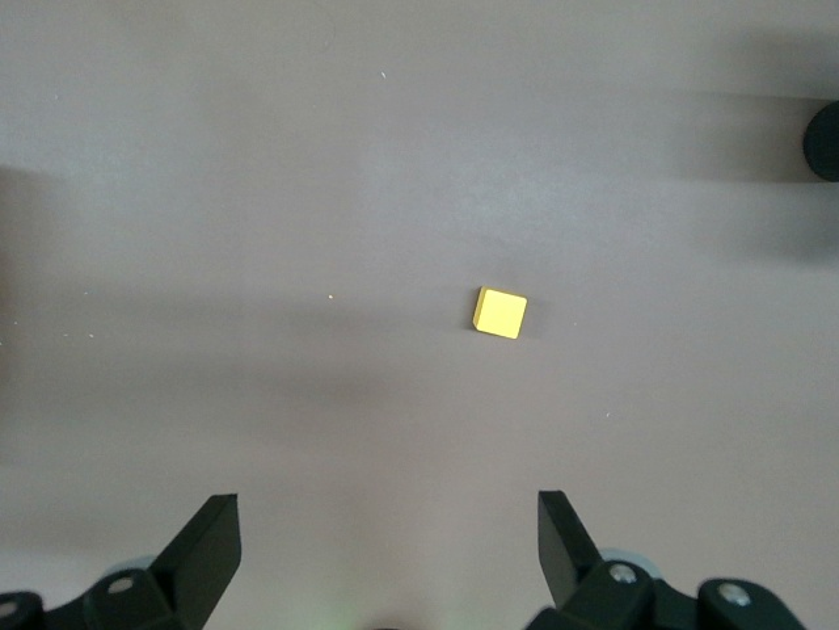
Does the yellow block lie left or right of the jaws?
right
